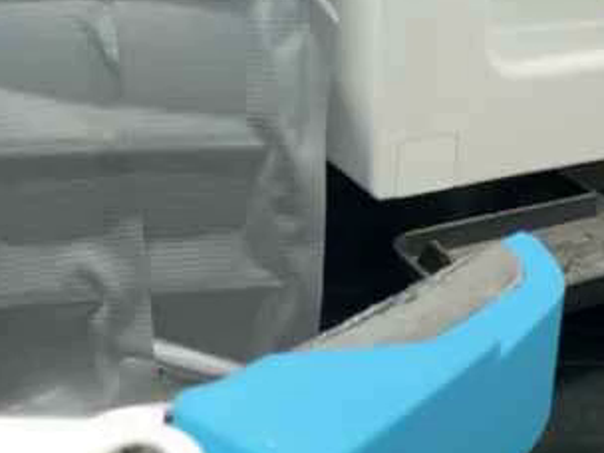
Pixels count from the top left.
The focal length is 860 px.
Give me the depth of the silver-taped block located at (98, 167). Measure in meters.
0.192 m

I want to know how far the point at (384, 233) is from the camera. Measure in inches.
11.5 in

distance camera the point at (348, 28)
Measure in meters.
0.221 m

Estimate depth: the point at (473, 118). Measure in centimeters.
23.2 cm

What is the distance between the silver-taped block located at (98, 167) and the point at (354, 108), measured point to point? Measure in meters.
0.069 m

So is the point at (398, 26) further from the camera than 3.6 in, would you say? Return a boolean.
True

